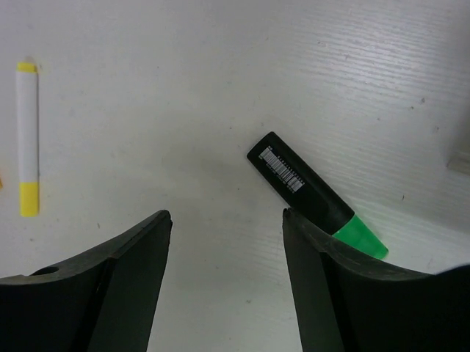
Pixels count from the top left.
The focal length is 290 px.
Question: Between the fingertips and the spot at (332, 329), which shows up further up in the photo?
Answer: the fingertips

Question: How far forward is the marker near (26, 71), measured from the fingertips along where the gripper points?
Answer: 12.1 cm

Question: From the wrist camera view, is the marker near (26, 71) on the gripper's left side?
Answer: yes

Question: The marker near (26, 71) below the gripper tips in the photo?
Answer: no

